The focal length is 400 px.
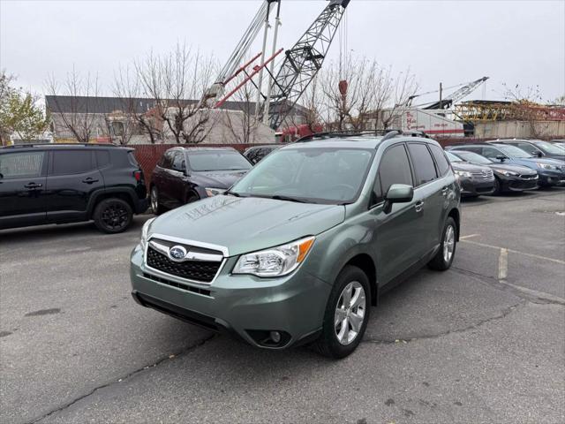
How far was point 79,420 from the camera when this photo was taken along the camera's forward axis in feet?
8.07

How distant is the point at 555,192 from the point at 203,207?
571 inches

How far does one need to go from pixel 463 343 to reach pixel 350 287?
118 cm

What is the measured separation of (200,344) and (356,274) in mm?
1452

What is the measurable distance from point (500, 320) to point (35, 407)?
3.98m

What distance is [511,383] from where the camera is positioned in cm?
283

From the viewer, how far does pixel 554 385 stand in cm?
282

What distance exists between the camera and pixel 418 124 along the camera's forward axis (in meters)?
26.7

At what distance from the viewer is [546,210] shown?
10.2 meters

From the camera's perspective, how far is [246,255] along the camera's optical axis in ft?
8.66

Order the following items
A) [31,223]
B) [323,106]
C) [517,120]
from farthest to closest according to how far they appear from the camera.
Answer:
[517,120]
[323,106]
[31,223]

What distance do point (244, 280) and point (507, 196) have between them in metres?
13.0

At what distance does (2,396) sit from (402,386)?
277 centimetres

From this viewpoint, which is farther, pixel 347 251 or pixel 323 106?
pixel 323 106

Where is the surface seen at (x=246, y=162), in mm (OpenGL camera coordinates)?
(-841, 1152, -9297)

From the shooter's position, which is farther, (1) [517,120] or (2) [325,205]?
(1) [517,120]

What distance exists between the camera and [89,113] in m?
15.0

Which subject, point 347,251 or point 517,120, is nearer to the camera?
point 347,251

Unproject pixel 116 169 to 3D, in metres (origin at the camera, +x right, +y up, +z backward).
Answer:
(-3.37, 0.87, -8.02)

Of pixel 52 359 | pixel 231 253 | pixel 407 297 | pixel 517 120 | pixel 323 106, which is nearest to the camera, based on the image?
pixel 231 253

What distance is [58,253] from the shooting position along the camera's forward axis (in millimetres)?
6414

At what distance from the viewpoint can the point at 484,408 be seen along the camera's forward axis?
2.56m

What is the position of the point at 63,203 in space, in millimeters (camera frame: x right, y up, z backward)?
(-4087, 156, -7363)
